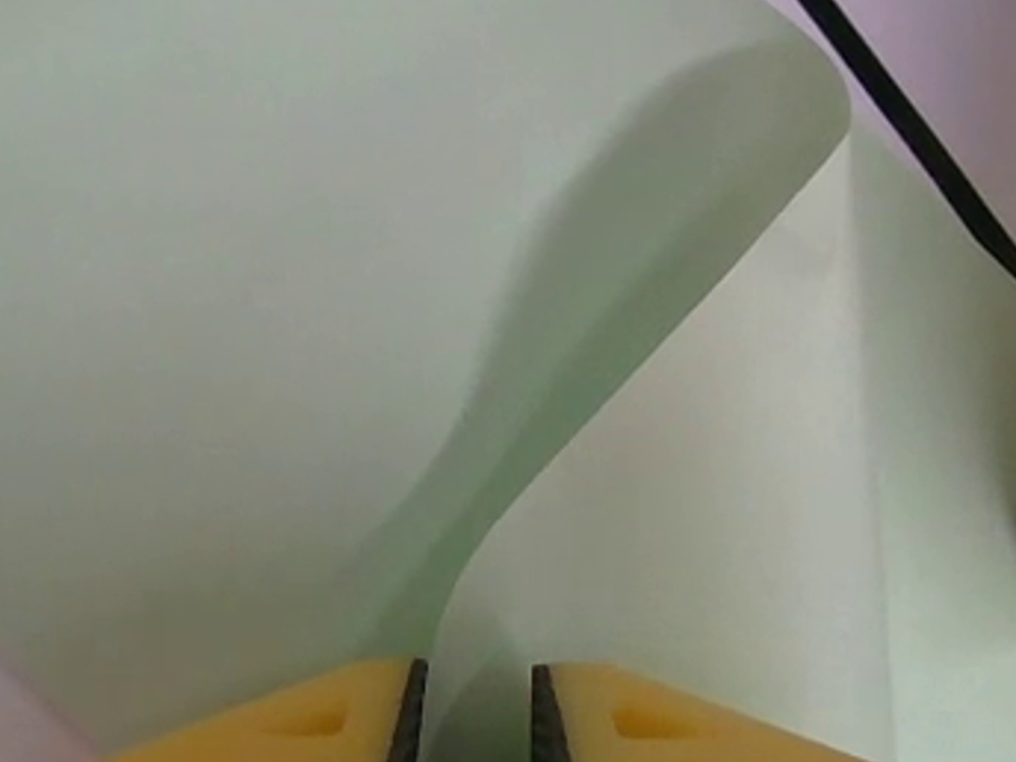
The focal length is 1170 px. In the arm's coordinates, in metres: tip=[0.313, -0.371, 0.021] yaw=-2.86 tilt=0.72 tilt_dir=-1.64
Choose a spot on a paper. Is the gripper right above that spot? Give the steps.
Paper: pixel (113, 84)
Going straight down, the gripper lands at: (446, 696)
Offset right in the picture: about -0.032 m
Offset up in the picture: about 0.054 m
Picture right, in the arm's axes = (cos(yaw), sin(yaw)) = (cos(-2.86), sin(-2.86)) = (-0.961, -0.278)
Picture up, in the arm's axes = (-sin(yaw), cos(yaw)) = (0.278, -0.961)
Move = offset right * picture right + offset up * picture up = -0.032 * (-0.961, -0.278) + 0.054 * (0.278, -0.961) = (0.046, -0.043) m
Target = tip + move = (0.313, -0.371) + (0.046, -0.043) = (0.359, -0.414) m
Distance to move = sqrt(0.046^2 + (-0.043)^2) = 0.063 m
Lined up (within 0.02 m)? 0.063 >= 0.02, so no
